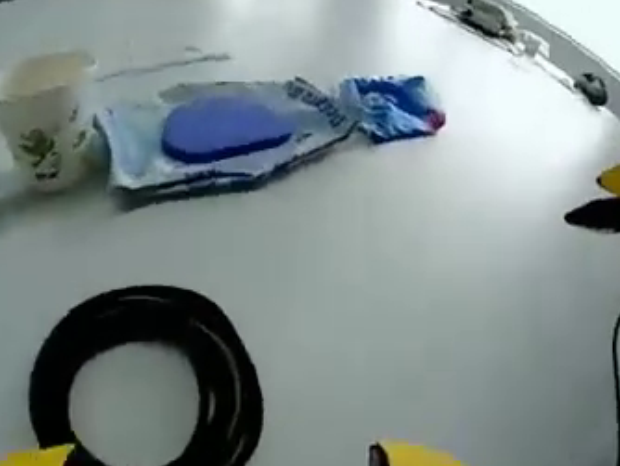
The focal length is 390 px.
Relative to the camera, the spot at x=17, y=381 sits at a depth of 14 cm.
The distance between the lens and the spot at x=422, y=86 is 42 cm.
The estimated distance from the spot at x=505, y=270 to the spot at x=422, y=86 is 23 cm.
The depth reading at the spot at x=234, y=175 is 26 cm.
